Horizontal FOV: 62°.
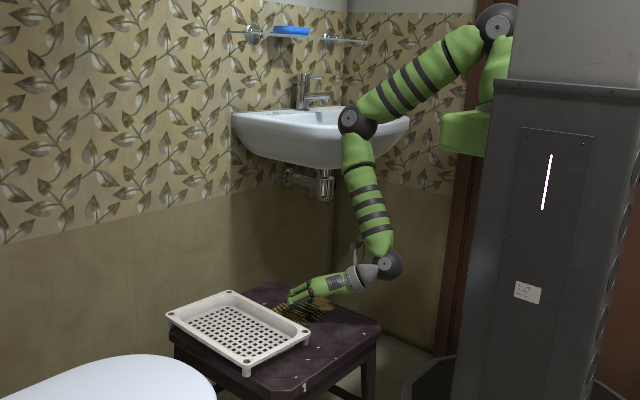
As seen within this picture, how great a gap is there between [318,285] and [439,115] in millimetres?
828

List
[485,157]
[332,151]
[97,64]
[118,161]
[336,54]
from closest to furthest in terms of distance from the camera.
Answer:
[485,157] → [97,64] → [118,161] → [332,151] → [336,54]

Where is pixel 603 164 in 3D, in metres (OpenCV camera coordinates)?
(0.457, -0.057, 0.854)

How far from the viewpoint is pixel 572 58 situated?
869 millimetres

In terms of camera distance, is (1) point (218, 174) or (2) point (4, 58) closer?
(2) point (4, 58)

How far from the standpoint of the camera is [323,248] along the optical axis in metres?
2.174

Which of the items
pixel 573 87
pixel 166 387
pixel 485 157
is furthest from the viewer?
pixel 166 387

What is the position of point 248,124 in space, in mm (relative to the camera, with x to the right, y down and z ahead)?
(-216, -228, 1597)

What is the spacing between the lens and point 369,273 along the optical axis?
1249 millimetres

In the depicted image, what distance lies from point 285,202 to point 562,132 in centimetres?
117.7

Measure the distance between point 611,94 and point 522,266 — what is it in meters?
0.330

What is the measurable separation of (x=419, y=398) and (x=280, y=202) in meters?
0.856

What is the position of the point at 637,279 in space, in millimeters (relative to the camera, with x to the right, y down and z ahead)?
(903, 226, 1505)

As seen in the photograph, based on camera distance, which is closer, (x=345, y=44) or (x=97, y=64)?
(x=97, y=64)

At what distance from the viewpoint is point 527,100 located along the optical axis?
911 millimetres

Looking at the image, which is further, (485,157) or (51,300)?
(51,300)

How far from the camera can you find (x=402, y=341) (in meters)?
2.071

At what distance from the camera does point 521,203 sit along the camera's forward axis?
3.110 ft

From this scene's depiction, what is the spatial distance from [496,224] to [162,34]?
978 mm

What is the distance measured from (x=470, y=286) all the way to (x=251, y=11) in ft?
3.492

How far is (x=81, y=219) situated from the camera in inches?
52.50

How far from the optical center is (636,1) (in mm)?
799

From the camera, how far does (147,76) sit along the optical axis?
1.389 m
